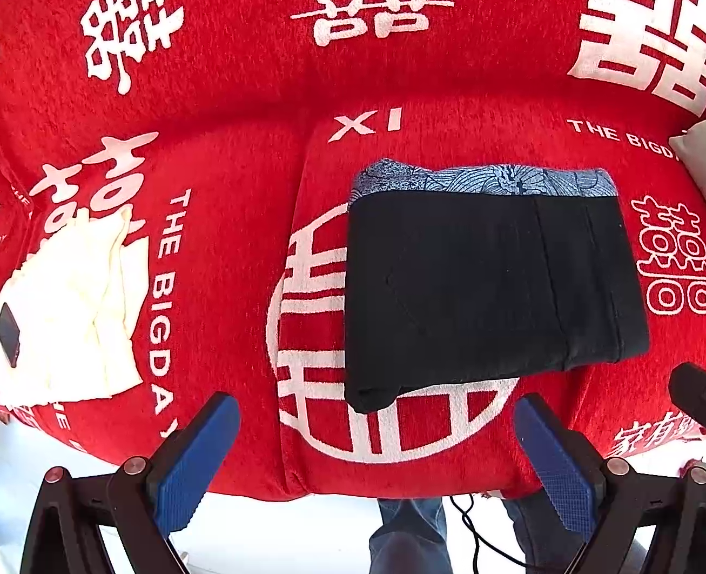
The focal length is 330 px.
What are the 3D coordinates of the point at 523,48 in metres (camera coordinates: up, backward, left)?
(0.305, -0.301, -0.207)

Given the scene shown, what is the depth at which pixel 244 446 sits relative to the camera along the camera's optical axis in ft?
1.054

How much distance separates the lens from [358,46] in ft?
1.073

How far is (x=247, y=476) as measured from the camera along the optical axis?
321 mm

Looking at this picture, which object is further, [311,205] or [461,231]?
[311,205]

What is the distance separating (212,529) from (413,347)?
1.090m

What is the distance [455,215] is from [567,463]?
229mm

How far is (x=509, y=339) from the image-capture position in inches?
9.21

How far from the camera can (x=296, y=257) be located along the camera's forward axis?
14.92 inches

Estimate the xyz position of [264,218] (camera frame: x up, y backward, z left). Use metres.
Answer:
(0.084, -0.398, 0.109)

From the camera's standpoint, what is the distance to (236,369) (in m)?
0.339

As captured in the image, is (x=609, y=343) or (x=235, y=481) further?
(x=235, y=481)

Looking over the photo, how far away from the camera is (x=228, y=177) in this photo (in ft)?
1.366

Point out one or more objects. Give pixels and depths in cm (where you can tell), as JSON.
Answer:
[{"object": "dark phone", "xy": [8, 335]}, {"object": "red sofa seat", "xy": [244, 232], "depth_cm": 38.9}, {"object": "folded cream garment", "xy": [70, 308]}, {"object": "black cable", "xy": [473, 530]}, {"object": "black pants", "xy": [487, 292], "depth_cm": 24.7}]

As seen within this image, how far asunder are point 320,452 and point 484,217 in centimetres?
28.2

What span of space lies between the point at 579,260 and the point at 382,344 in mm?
186

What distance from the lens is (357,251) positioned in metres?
0.271

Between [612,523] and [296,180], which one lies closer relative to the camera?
[612,523]
